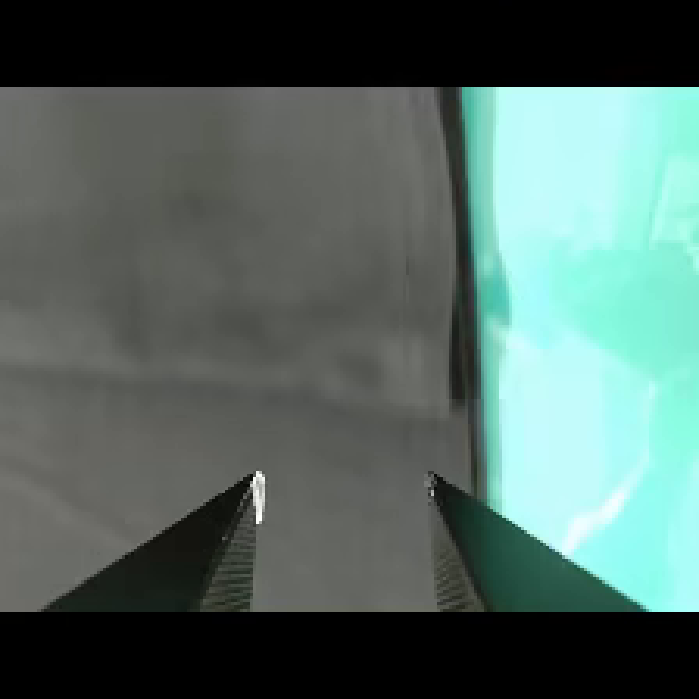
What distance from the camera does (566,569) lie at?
0.389 feet

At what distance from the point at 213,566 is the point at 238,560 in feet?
0.06

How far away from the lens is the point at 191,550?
0.12m

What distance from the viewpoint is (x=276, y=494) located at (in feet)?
0.95

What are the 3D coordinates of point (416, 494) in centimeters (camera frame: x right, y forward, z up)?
(4.2, 26.9, -4.0)

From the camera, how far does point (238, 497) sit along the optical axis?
0.491 feet

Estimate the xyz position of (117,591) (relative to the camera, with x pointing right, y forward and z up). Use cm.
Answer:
(-2.8, 10.9, -3.1)

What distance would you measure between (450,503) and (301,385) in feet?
0.41

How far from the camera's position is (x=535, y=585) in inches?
4.45

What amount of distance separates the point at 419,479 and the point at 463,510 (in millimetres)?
120

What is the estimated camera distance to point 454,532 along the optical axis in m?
0.15

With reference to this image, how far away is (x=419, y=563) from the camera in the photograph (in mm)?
279

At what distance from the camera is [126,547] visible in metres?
0.33

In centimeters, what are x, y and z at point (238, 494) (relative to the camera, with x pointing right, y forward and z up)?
(-1.4, 15.2, -2.3)

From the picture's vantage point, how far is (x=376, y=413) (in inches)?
10.40
